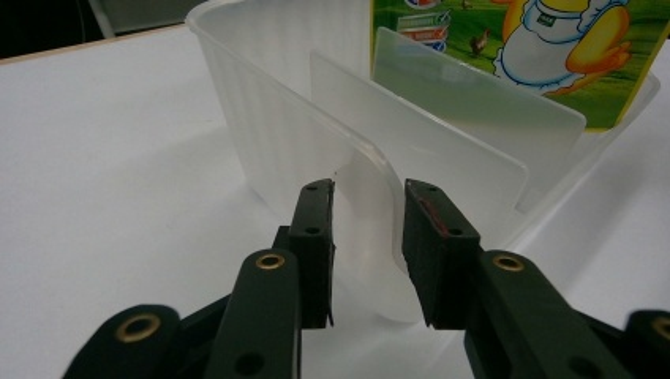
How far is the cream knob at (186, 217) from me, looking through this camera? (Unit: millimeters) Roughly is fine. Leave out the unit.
not found
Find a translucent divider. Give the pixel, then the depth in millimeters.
(474, 108), 191 millimeters
